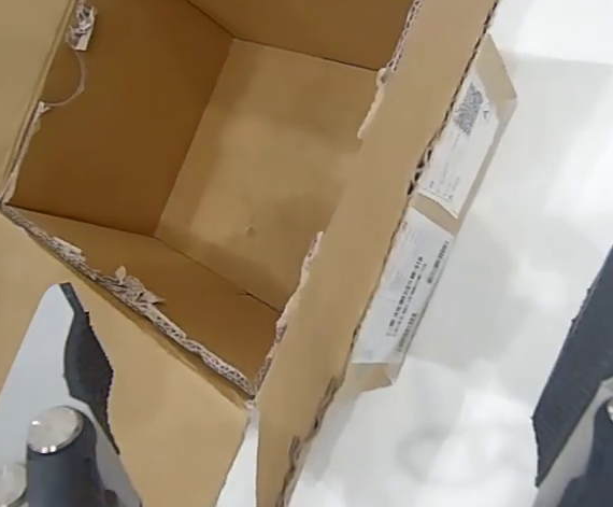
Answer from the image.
Operator: How long would a straight line from the box located at x=199, y=148 to the spot at pixel x=602, y=57 be? Round it. Answer in a sentence.
Robot: The vector from the box located at x=199, y=148 to the spot at pixel x=602, y=57 has a length of 37 centimetres.
Operator: Tell me whether the box located at x=199, y=148 is closer to the camera than the spot at pixel x=600, y=166. True or false?
Robot: false
Operator: Estimate depth: the spot at pixel x=610, y=5. Round it. Answer in a sentence.
Robot: As far as I can tell, the spot at pixel x=610, y=5 is 33 centimetres from the camera.
Operator: Depth-wise, the spot at pixel x=473, y=171 or the spot at pixel x=119, y=73: which comes first? Answer in a sentence.
Robot: Between the spot at pixel x=473, y=171 and the spot at pixel x=119, y=73, the one closer to the camera is the spot at pixel x=473, y=171.
Operator: Depth reading at the spot at pixel x=153, y=291? Round it. Answer in a sentence.
Robot: The distance from the camera to the spot at pixel x=153, y=291 is 35 centimetres.
